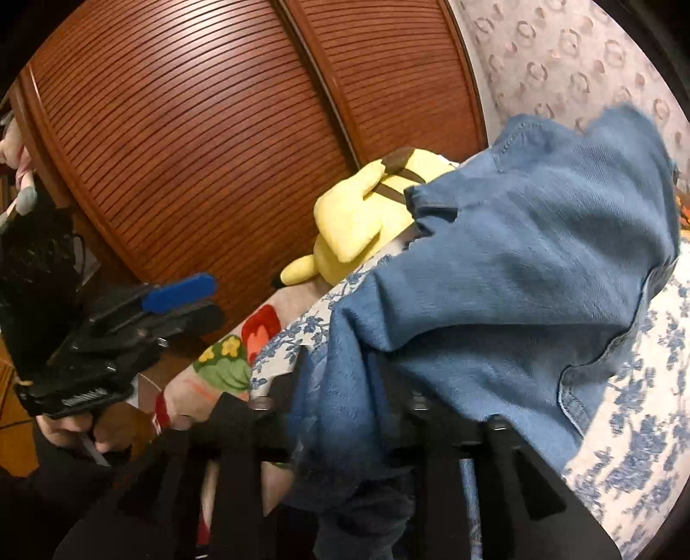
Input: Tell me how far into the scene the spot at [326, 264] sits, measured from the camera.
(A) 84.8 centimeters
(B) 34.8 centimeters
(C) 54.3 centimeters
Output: (C)
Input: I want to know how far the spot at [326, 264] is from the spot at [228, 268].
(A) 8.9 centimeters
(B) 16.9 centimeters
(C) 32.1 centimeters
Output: (C)
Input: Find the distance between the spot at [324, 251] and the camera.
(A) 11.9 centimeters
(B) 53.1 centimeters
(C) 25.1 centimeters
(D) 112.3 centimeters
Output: (B)
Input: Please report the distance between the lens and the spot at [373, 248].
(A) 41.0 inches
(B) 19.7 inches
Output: (B)
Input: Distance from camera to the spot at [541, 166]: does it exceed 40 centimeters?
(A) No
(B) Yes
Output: (A)
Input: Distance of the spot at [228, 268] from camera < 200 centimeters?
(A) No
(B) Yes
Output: (B)
